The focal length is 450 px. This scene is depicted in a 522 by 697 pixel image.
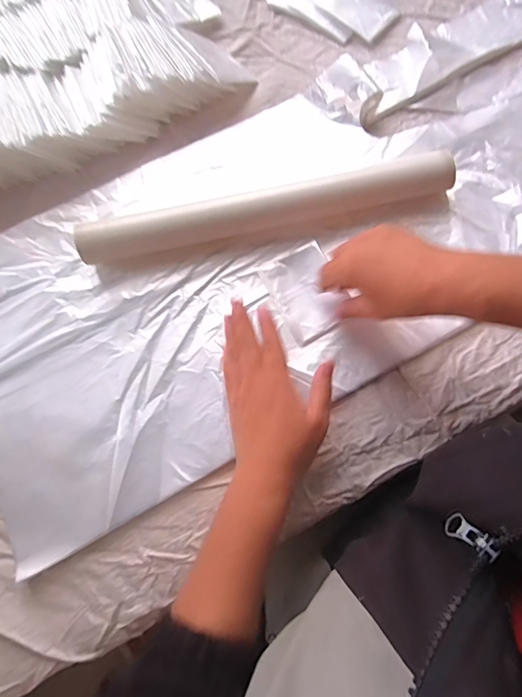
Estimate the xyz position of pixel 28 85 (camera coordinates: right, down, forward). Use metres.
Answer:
(-0.229, -0.264, 0.462)

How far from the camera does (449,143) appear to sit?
0.439 meters

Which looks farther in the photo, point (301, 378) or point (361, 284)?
point (301, 378)

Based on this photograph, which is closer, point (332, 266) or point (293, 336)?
point (332, 266)

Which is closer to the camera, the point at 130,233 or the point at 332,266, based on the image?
the point at 332,266

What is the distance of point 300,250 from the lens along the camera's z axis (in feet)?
1.432

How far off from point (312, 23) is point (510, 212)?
32.1cm

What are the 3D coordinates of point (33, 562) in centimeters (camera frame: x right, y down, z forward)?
(-17.9, 16.9, 40.3)

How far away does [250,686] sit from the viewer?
0.853ft

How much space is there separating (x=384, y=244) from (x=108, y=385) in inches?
10.79

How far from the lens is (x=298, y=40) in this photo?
501mm

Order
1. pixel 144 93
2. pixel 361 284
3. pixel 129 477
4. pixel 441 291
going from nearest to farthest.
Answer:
pixel 441 291 < pixel 361 284 < pixel 129 477 < pixel 144 93

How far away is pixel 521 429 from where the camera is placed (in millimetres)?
197

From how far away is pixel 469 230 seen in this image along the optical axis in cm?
42.3

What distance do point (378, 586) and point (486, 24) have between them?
58.5cm

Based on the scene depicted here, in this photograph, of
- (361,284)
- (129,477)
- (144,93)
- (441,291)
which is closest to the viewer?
(441,291)

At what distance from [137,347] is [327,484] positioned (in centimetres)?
21.3

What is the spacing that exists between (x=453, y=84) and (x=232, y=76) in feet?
0.798

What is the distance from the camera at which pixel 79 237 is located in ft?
1.402

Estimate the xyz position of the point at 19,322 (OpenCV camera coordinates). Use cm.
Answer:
(-22.1, -2.7, 45.0)

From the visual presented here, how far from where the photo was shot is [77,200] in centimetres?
47.7

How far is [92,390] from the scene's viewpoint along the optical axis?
0.434 meters

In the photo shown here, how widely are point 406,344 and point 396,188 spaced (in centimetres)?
15.3
